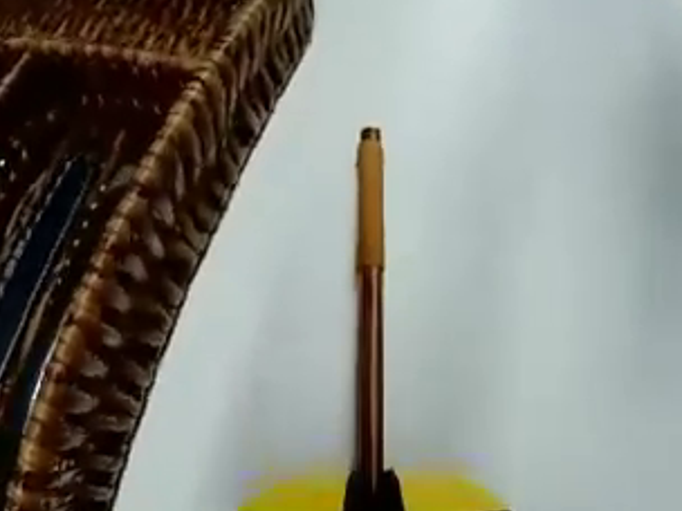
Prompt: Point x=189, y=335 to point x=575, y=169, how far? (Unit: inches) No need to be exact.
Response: 6 inches.

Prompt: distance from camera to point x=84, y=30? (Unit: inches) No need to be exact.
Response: 8 inches.

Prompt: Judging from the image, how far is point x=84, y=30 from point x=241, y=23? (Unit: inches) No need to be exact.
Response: 5 inches.

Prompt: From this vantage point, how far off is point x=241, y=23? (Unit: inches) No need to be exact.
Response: 5 inches.

